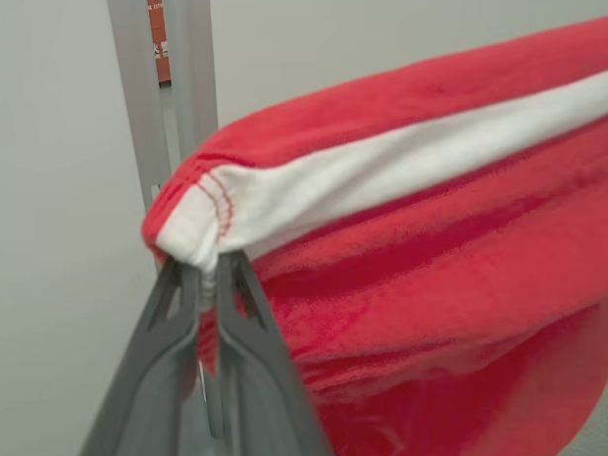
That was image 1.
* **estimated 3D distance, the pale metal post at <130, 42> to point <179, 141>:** 9.5 centimeters
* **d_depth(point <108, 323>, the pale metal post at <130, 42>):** 11.0 centimeters
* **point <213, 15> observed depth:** 38.1 centimeters
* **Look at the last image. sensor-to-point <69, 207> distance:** 39.1 centimeters
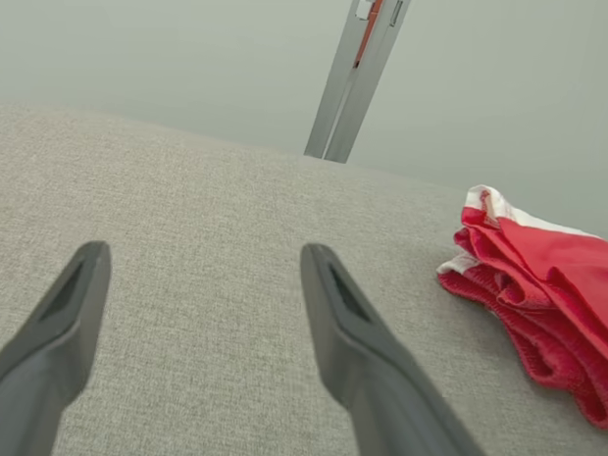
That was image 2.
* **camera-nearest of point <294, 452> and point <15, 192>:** Point <294, 452>
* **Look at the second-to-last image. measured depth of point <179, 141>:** 41.8 centimeters
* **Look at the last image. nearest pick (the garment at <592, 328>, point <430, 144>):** The garment at <592, 328>
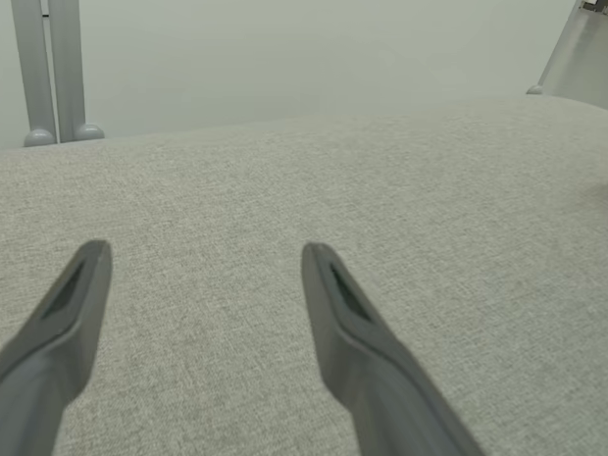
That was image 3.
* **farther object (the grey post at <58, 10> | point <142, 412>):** The grey post at <58, 10>
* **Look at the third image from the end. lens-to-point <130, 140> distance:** 39.5 centimeters
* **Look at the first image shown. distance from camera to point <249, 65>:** 41.6 centimeters
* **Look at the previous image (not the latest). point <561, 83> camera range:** 81.7 centimeters
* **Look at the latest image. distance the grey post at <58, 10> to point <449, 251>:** 51.6 centimeters
